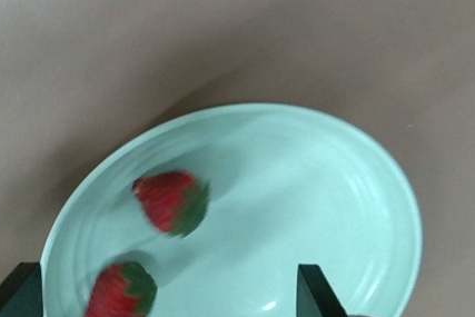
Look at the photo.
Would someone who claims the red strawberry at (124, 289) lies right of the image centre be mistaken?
yes

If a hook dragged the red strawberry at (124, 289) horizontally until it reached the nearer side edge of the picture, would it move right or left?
left

